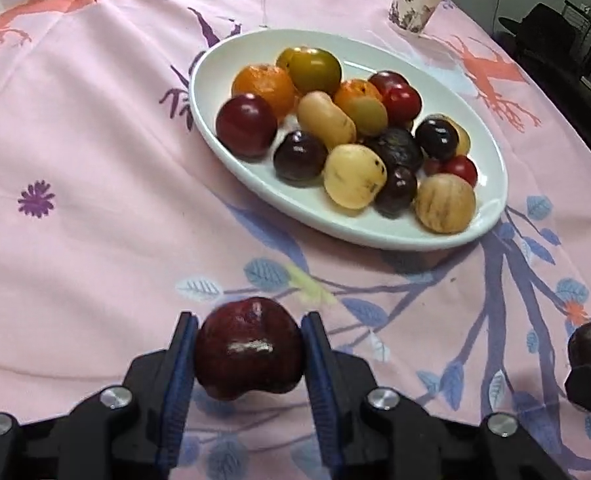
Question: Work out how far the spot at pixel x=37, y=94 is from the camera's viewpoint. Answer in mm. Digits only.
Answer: 263

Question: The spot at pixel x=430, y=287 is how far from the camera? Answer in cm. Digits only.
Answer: 25

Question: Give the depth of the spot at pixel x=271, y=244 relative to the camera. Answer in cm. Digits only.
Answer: 22

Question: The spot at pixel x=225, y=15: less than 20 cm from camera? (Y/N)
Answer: N

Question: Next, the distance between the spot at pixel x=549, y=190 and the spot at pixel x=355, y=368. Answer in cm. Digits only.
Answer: 36

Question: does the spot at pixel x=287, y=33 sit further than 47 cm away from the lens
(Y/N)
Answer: N

